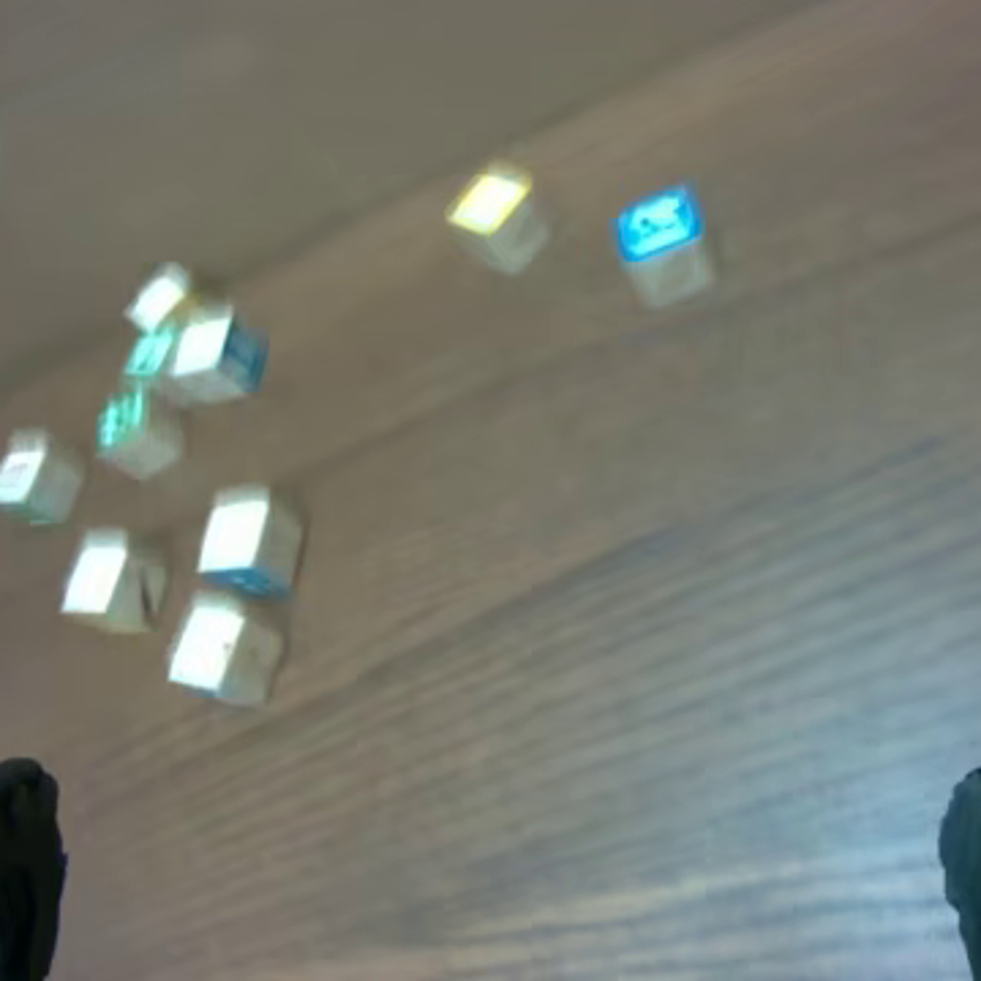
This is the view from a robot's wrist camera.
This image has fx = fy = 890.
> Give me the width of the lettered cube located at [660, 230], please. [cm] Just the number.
3.4
